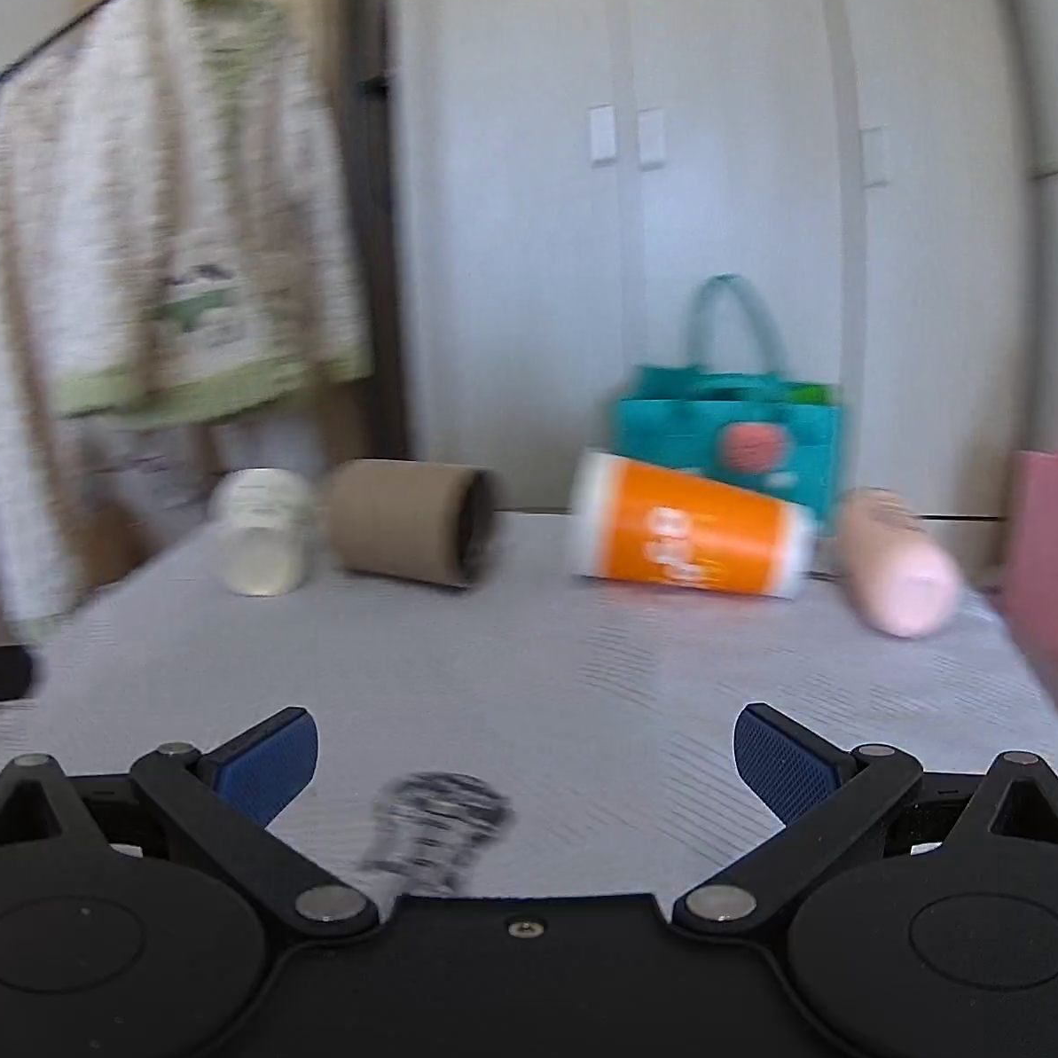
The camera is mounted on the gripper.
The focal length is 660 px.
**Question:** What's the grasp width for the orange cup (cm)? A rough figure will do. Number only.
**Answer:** 7

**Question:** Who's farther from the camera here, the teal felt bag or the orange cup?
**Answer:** teal felt bag

